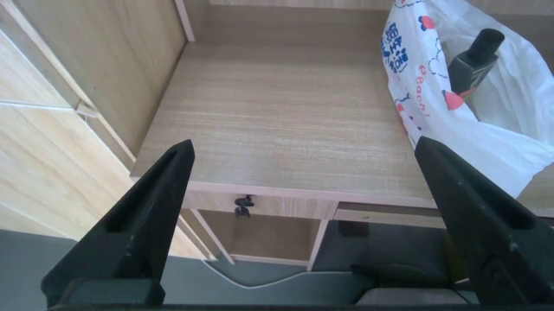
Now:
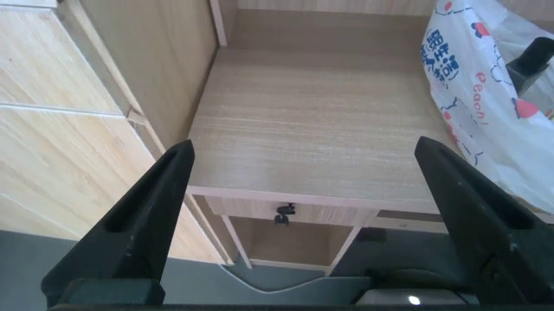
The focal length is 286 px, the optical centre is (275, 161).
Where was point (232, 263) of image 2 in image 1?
[214, 259]
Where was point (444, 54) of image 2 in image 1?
[397, 47]
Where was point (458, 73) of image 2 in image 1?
[406, 66]
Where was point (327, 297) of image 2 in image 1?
[308, 292]
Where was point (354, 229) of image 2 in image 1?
[322, 222]
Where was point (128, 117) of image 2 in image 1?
[77, 110]
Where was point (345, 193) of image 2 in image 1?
[298, 184]
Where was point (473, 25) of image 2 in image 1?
[419, 18]
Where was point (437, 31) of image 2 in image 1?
[394, 24]
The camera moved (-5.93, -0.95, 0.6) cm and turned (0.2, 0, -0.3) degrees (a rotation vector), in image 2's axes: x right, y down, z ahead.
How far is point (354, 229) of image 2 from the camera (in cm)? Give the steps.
Match in image 1: (322, 222)
Lens distortion: small
With the camera's turn undone = (322, 222) rotated by (-0.2, 0, 0.3) degrees = (322, 223)
Disparity in x = 322 - 354 = -32 px
Pixels from centre = 322 - 275 = 47 px
Depth = (focal length * move right - pixels from centre * move ahead) / disparity = (286 * (-5.93) - 47 * 0.6) / (-32) = (-1695.98 - 28.2) / (-32) = -1724.18 / (-32) = 53.9 cm
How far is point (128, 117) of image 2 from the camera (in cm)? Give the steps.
Match in image 1: (77, 110)
Lens distortion: small
With the camera's turn undone = (77, 110) rotated by (-0.2, 0, 0.3) degrees = (77, 110)
Disparity in x = 77 - 128 = -51 px
Pixels from centre = 77 - 275 = -198 px
Depth = (focal length * move right - pixels from centre * move ahead) / disparity = (286 * (-5.93) - (-198) * 0.6) / (-51) = (-1695.98 - (-118.8)) / (-51) = -1577.18 / (-51) = 30.9 cm
